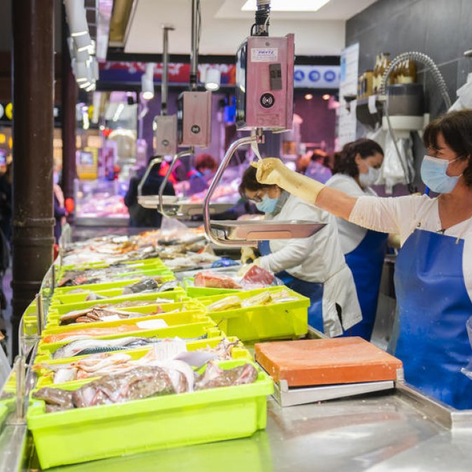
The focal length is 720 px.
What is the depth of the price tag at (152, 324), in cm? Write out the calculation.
Edge pixels: (136, 325), (166, 323)
Real size ~ 10.6 cm
Size in pixels = sqrt((166 - 136)**2 + (325 - 323)**2) = 30 px
Distance from the camera = focal length * real size / size in pixels = 720 * 10.6 / 30 = 254.4 cm
